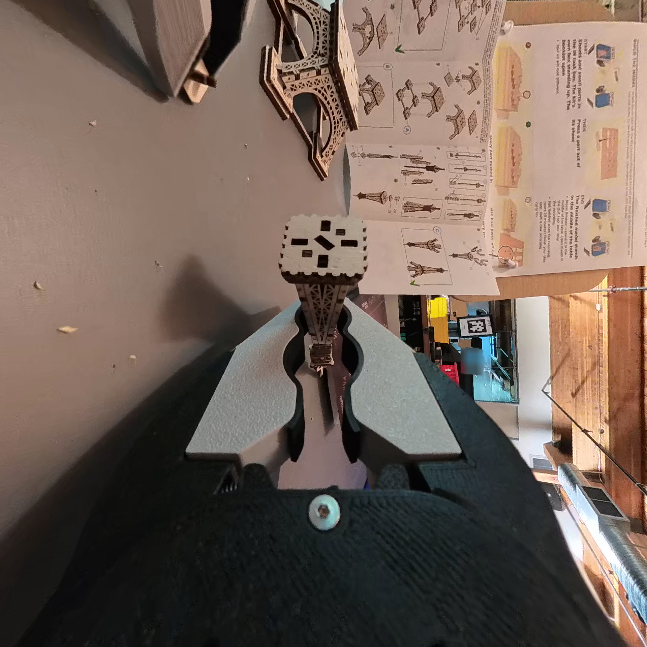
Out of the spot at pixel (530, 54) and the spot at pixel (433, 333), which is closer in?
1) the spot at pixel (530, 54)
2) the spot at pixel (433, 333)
1
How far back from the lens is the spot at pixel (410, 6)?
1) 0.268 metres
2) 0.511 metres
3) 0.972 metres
1
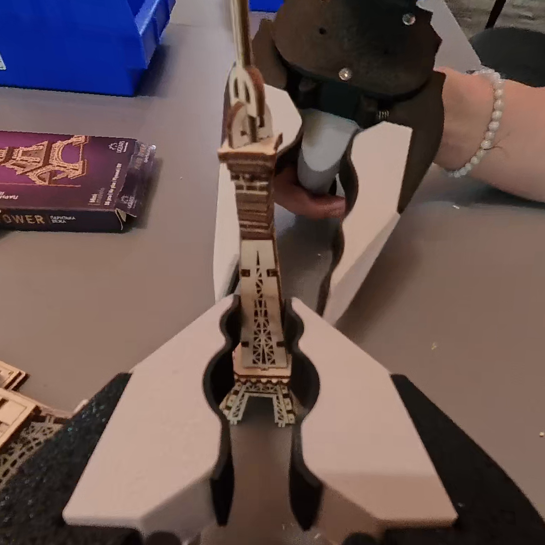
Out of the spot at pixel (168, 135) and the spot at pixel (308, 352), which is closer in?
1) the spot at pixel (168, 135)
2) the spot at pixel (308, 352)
2
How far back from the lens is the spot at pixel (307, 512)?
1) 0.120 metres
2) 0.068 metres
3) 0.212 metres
2
